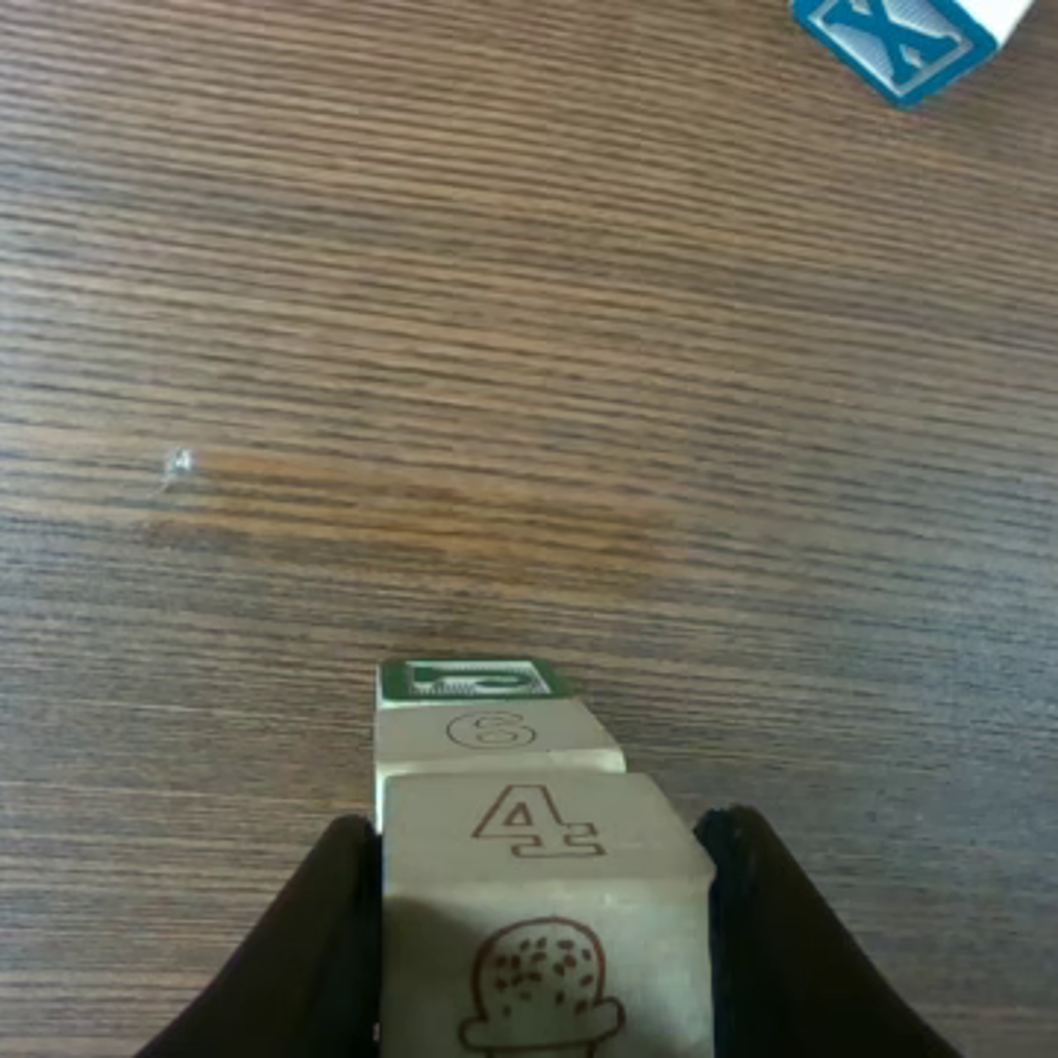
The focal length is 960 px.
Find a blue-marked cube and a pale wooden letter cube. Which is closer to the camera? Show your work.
Blue-marked cube: at (909, 42), depth ≈ 16.1 cm
Pale wooden letter cube: at (551, 871), depth ≈ 8.4 cm
Comparison: 8.4 < 16.1
Answer: pale wooden letter cube
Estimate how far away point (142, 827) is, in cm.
16.5
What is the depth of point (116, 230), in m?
0.157
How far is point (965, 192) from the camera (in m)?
0.181
